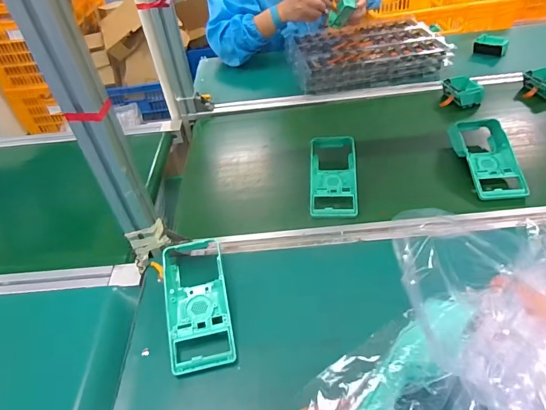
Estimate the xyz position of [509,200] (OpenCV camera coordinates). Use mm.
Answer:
(393, -8, 635)

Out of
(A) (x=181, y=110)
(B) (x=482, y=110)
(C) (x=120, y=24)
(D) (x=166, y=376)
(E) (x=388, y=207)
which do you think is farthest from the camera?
(C) (x=120, y=24)

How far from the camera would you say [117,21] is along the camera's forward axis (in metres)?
1.868

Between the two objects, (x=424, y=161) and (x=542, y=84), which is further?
(x=542, y=84)

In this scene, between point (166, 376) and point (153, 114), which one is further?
point (153, 114)

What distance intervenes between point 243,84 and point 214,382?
2.859 ft

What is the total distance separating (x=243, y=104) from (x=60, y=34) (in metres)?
0.603

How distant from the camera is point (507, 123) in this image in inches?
31.33

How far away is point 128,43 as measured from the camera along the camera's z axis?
1915mm

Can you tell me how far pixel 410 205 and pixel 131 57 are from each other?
5.831 feet

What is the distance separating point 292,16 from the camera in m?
1.005

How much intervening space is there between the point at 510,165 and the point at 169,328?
61.7 cm

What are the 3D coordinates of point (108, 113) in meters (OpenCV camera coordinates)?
(-0.199, -0.111, 0.463)

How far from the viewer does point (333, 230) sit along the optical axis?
0.629m

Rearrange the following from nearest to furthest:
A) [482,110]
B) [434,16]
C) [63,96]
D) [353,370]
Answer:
[353,370] < [63,96] < [482,110] < [434,16]

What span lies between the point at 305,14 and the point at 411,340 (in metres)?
0.891

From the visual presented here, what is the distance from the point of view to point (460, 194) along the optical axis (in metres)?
0.678

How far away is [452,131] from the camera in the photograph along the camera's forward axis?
2.432 feet

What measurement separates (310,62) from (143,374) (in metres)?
0.776

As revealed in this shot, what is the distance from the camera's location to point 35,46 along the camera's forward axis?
389 mm

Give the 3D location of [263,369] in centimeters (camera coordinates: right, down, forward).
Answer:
(-1.1, 20.0, 47.4)

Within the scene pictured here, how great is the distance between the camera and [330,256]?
580 millimetres
